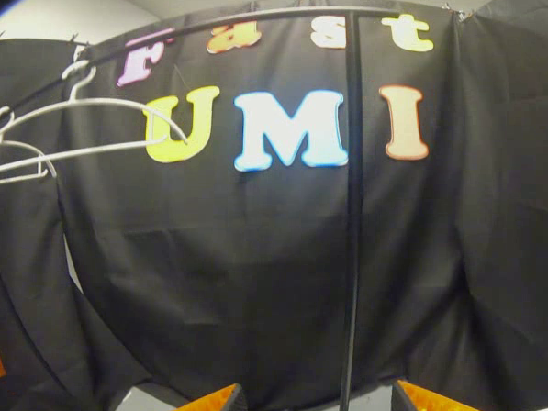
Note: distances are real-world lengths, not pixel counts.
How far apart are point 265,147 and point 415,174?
1.624 ft

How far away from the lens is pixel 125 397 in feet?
3.56

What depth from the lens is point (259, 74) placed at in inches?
37.22

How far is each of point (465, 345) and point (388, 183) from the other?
0.77 m

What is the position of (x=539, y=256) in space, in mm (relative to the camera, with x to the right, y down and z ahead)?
(625, 104, 480)

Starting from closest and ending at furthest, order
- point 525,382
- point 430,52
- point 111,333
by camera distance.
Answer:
1. point 525,382
2. point 430,52
3. point 111,333

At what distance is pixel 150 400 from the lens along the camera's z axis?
1.09m

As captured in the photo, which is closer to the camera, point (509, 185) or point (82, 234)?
point (509, 185)

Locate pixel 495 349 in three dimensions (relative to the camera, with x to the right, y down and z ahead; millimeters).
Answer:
(666, 472, 601)

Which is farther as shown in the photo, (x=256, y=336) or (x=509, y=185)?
(x=256, y=336)

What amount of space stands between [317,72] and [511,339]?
1.12 meters

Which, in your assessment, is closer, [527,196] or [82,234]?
[527,196]

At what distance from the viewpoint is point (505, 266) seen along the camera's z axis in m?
0.61

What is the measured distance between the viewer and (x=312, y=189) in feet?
3.13

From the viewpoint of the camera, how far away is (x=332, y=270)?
3.214 feet

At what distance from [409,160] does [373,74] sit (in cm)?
36.2

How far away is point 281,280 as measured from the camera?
998mm

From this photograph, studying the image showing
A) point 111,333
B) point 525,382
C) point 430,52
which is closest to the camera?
point 525,382

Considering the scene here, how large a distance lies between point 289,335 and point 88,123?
1316 mm

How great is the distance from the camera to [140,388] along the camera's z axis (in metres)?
1.16

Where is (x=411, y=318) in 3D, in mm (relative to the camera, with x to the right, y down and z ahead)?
(525, 483, 961)

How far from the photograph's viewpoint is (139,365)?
116.7 cm

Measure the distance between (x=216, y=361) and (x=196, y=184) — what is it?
808 millimetres
